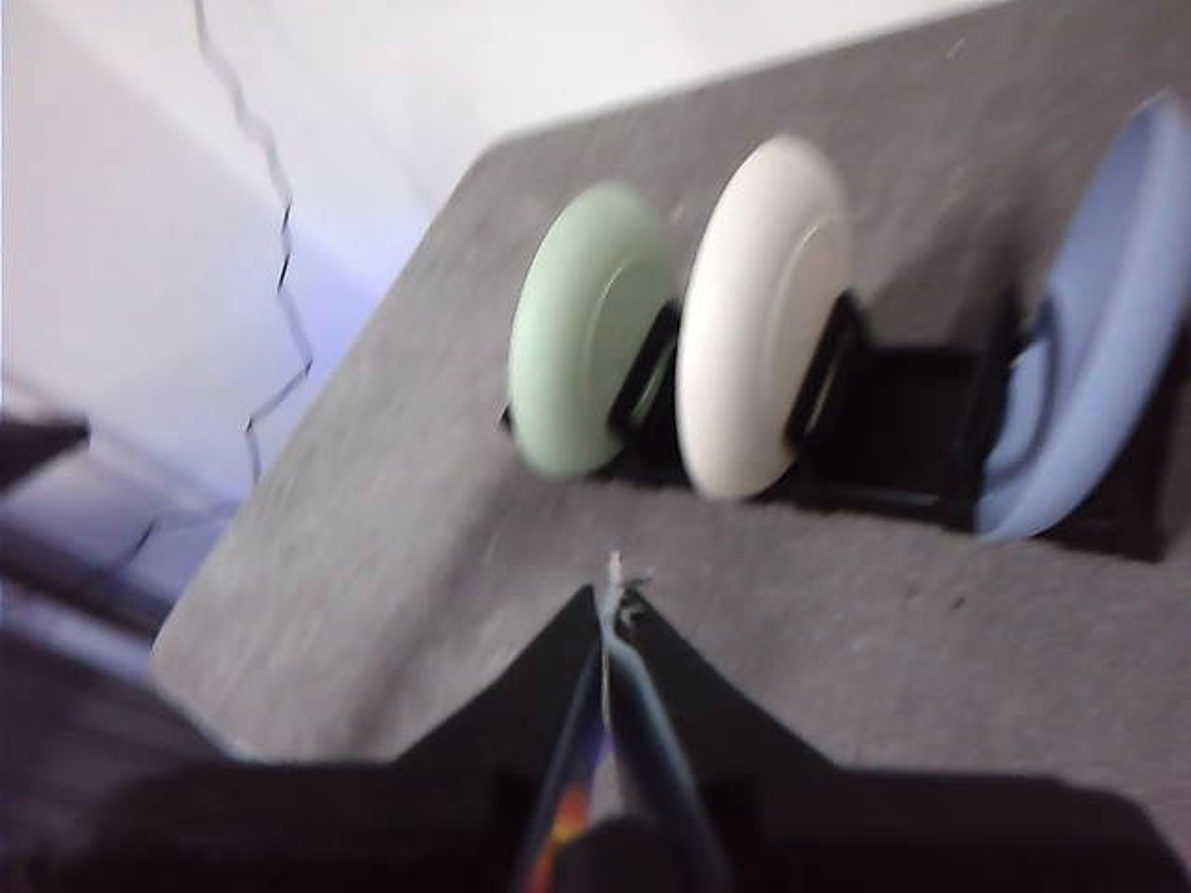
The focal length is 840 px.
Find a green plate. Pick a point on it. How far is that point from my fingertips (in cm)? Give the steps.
Where the fingertips would meet: pixel (609, 605), depth ≈ 13.4 cm
Green plate: pixel (602, 270), depth ≈ 50.3 cm
Forward = object depth − fingertip depth = 50.3 − 13.4 = 36.9 cm
Right of the fingertips ≈ -0.5 cm
Down from the fingertips ≈ -13.0 cm
Distance = √(forward² + right² + down²) = √(36.9² + (-0.5)² + (-13.0)²) = 39.1 cm
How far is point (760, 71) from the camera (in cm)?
83.7
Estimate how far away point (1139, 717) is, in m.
0.360
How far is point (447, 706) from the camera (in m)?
0.594
